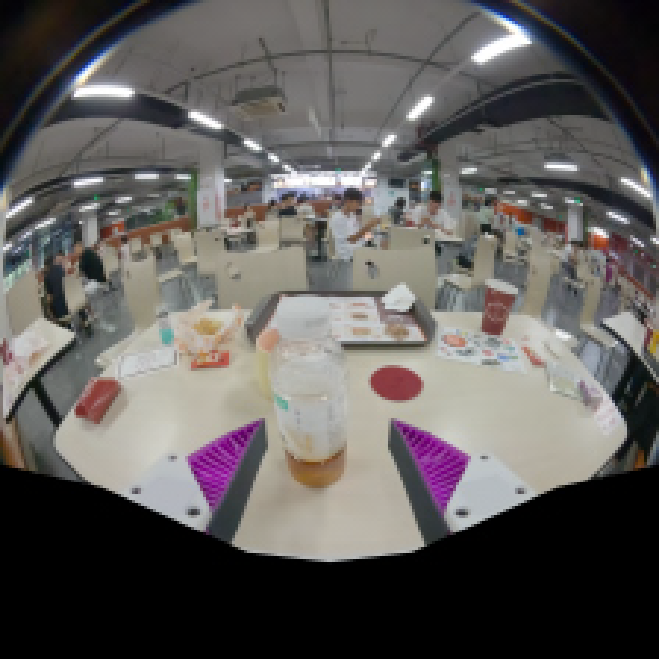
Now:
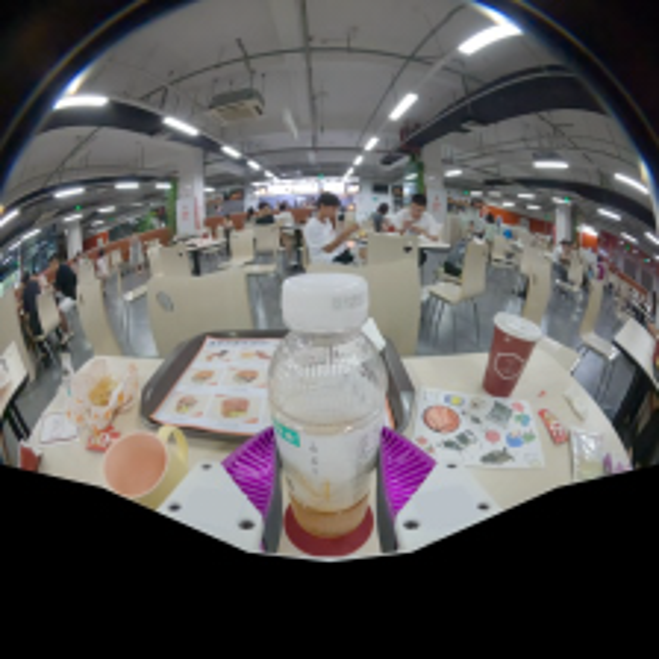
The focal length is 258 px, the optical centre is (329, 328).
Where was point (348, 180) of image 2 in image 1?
[365, 175]
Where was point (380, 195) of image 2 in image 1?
[397, 189]
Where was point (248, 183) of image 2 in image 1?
[266, 175]
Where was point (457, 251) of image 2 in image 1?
[469, 245]
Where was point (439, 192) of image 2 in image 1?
[454, 189]
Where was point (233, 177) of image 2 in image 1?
[251, 169]
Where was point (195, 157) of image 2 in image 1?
[216, 149]
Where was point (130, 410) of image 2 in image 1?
[232, 339]
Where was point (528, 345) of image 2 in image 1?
[508, 298]
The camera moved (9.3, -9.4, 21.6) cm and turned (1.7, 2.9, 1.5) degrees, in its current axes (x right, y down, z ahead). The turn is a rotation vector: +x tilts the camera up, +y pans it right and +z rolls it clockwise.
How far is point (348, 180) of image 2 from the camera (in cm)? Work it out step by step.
Same point in image 1: (365, 175)
Lens distortion: too large to triangulate
Estimated depth ≈ 698.7 cm
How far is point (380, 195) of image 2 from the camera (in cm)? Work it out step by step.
Same point in image 1: (397, 189)
Lens distortion: too large to triangulate
Estimated depth ≈ 685.9 cm
